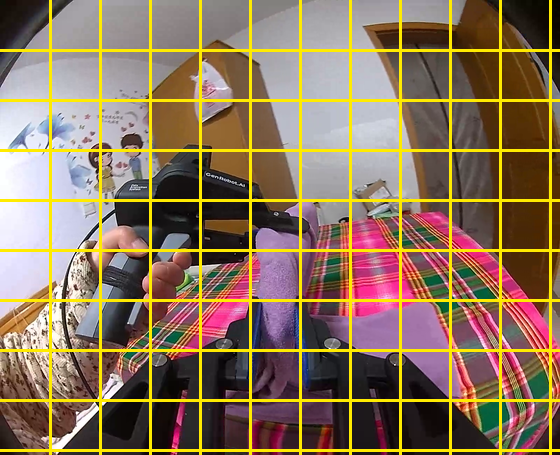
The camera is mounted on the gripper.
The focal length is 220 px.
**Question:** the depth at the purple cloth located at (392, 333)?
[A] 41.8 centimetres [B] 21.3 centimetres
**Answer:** [B]

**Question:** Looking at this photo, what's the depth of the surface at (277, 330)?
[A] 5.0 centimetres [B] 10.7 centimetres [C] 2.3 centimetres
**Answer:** [B]

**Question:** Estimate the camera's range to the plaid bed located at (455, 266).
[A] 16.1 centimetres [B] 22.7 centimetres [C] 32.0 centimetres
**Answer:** [C]

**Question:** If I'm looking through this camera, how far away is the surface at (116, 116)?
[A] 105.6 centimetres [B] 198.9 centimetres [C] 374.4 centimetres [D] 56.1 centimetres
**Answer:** [A]

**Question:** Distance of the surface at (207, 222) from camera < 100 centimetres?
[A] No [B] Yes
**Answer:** [A]

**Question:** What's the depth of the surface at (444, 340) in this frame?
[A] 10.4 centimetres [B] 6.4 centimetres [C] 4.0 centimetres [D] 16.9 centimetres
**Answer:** [D]

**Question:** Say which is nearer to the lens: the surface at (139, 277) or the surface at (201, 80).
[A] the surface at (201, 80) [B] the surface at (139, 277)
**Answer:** [B]

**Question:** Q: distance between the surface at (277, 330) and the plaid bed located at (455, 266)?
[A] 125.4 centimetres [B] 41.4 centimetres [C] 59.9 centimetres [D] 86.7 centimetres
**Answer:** [B]

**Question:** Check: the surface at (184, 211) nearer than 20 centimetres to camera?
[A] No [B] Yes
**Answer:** [B]

